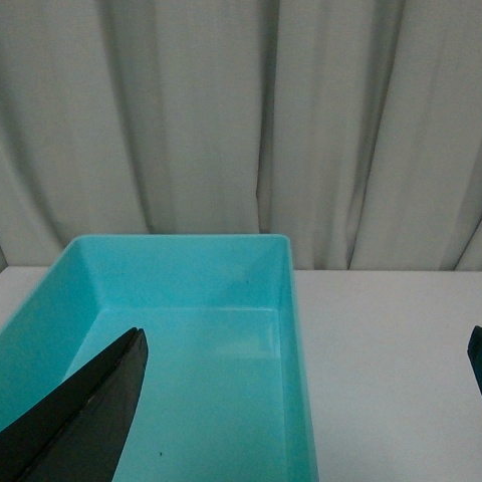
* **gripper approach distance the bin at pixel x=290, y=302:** 0.212 m
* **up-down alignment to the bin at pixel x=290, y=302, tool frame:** down: 0.156 m
